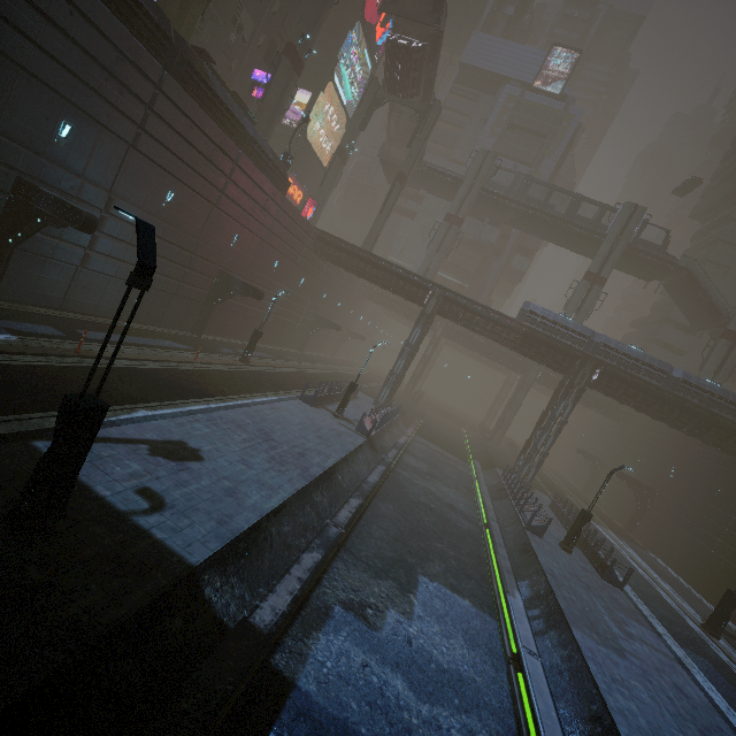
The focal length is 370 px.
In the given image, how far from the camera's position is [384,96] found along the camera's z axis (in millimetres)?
39375

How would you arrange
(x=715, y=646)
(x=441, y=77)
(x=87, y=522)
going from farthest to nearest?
(x=441, y=77) > (x=715, y=646) > (x=87, y=522)

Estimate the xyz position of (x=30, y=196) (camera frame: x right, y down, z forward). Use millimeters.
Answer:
(-12289, -6260, 13398)

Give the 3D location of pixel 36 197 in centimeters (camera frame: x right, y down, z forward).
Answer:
(-1204, -620, 1336)

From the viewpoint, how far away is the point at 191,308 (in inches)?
987

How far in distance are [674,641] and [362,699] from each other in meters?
16.2

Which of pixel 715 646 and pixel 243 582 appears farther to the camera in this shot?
pixel 715 646

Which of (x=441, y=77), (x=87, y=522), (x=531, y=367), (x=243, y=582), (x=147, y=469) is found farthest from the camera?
(x=441, y=77)

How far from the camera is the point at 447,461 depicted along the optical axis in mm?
32000

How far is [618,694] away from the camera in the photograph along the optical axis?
10.2 m

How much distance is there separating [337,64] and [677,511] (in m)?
56.0

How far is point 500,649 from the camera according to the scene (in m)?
11.4

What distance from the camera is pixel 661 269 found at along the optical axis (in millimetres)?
39812

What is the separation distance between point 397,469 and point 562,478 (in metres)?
38.9

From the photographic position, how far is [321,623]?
29.4ft

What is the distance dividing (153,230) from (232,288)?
787 inches

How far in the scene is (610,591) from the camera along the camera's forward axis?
17.6 meters

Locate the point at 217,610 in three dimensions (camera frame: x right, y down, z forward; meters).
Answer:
(-3.12, 5.03, 7.65)

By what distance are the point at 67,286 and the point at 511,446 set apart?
49639mm

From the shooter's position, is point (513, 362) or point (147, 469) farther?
point (513, 362)

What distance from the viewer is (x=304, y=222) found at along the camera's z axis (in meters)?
31.9

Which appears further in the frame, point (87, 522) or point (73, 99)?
point (73, 99)

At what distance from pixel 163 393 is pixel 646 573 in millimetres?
30875
